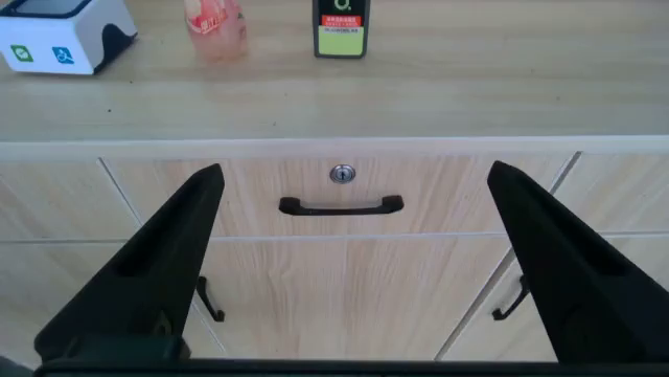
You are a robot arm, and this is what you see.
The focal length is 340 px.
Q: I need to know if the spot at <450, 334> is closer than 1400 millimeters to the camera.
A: yes
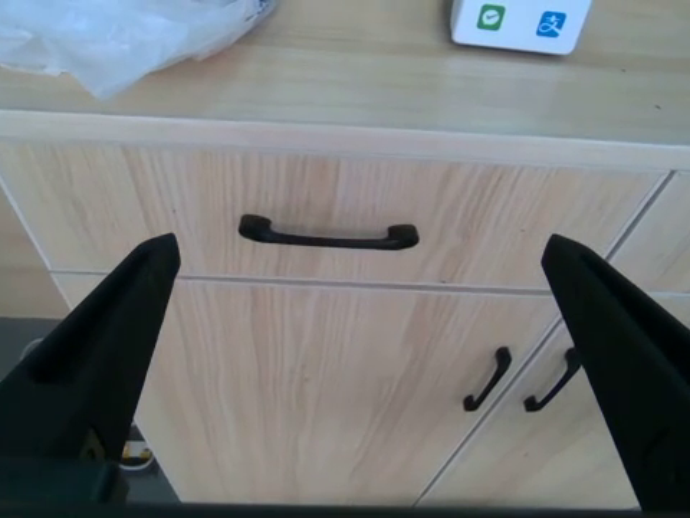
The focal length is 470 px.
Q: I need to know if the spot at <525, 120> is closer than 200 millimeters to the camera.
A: no
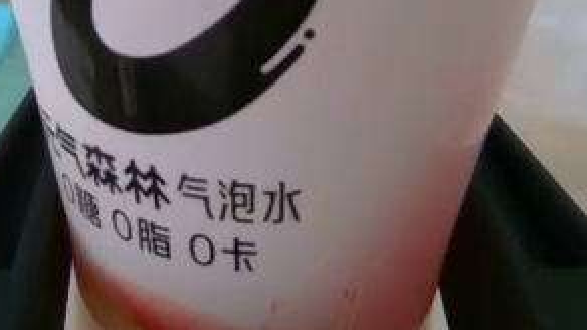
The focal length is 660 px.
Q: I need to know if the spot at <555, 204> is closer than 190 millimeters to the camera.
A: yes
